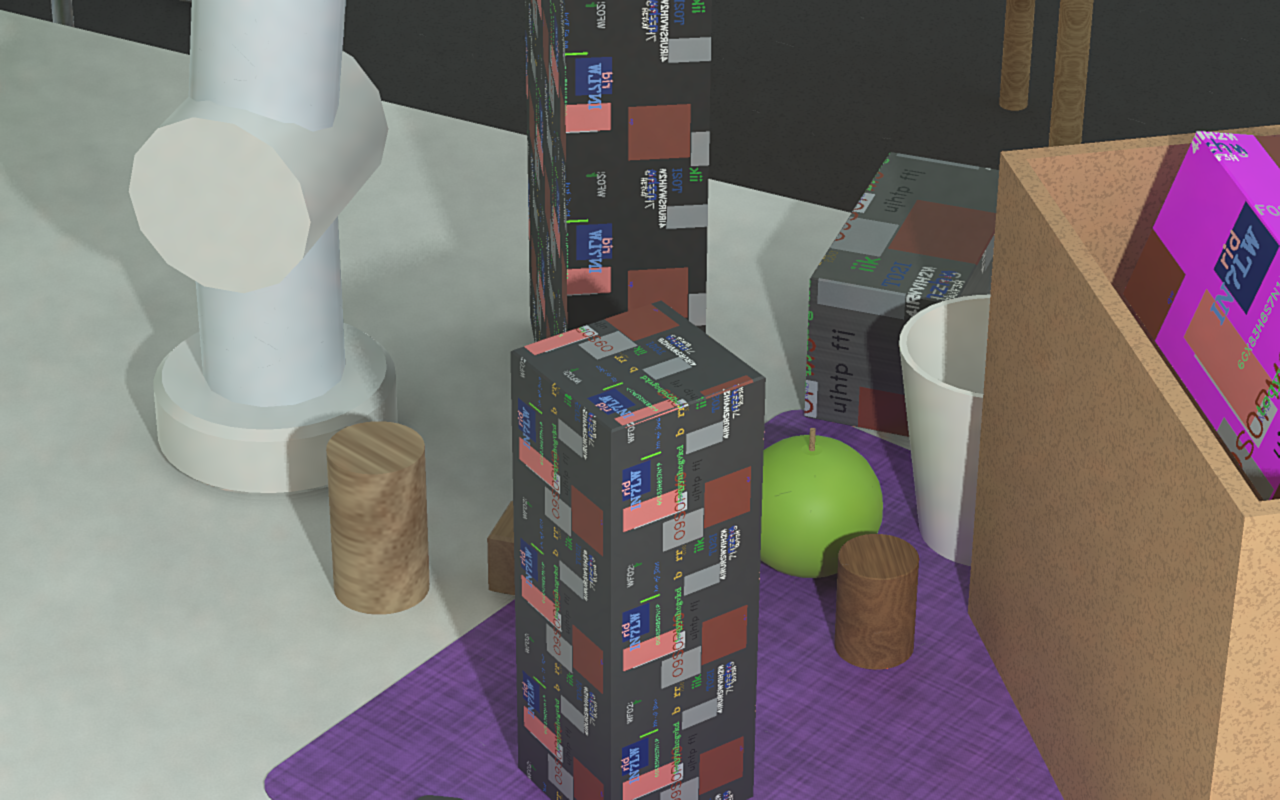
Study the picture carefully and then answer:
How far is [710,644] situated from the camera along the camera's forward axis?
1.22 m

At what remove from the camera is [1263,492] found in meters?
1.17

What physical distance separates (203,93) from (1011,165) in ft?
1.17

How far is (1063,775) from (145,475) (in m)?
0.45

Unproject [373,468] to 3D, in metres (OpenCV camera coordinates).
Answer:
(-0.110, 0.028, 1.341)

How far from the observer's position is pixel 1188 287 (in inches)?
48.03

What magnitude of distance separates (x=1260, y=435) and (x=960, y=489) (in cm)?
22.5

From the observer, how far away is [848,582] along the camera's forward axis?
1.32 metres

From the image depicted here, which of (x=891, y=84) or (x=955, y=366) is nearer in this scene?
(x=955, y=366)

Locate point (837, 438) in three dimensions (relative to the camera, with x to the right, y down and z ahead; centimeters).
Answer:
(9.1, 1.8, 149.3)

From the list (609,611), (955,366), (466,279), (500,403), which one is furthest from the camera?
(466,279)

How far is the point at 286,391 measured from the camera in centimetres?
144.7

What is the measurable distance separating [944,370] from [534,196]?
21.8cm

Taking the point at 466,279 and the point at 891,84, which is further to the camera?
the point at 891,84

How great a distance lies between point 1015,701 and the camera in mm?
1321

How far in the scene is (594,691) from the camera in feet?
3.96

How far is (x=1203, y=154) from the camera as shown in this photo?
1.21 meters
